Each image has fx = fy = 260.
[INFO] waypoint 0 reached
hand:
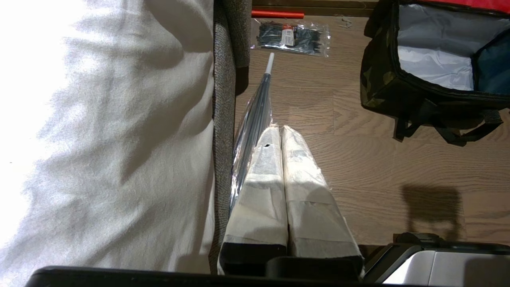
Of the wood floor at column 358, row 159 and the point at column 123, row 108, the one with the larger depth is the wood floor at column 358, row 159.
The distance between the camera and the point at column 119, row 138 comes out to 149 mm.
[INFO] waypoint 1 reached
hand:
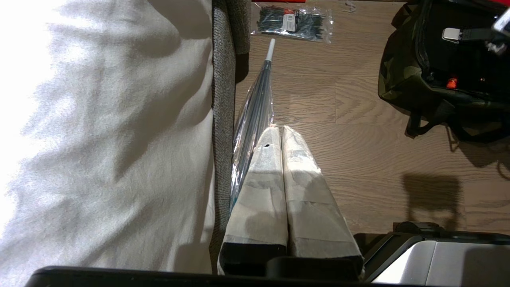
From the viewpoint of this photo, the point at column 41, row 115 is 111 mm away.
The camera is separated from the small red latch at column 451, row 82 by 537 mm.
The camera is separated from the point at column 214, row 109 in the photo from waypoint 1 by 354 mm.
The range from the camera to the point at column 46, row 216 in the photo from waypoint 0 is 112 mm.
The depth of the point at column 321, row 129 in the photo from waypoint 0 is 695 mm.
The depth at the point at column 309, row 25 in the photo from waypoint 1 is 730 mm.
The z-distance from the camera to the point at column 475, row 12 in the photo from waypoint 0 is 581 mm.
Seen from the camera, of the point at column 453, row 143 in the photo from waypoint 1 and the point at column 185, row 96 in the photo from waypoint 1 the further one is the point at column 453, row 143 in the photo from waypoint 1.
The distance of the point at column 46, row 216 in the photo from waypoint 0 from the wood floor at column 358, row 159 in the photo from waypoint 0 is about 667 mm.
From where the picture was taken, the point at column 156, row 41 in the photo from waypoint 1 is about 179 mm away.
